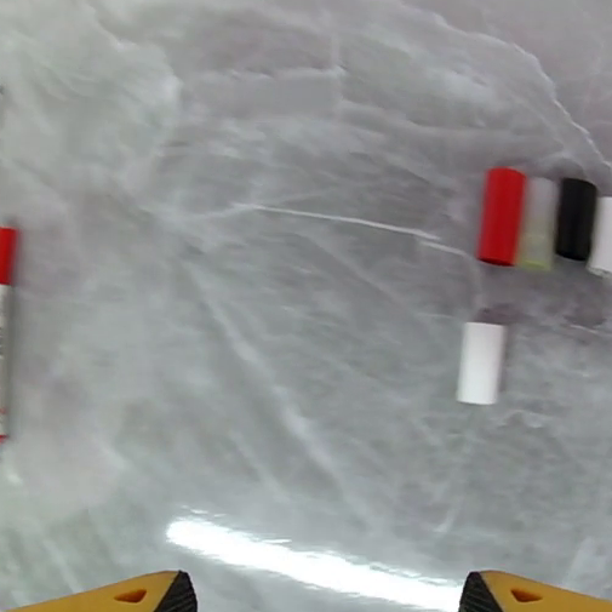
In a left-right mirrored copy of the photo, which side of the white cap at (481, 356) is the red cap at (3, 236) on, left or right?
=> Right
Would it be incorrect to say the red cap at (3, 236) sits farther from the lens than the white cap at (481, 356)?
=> No
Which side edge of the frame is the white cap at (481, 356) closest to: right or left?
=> Right
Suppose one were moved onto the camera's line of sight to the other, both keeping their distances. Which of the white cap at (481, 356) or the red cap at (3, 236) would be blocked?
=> The red cap
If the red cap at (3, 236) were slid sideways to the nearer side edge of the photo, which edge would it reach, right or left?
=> Left
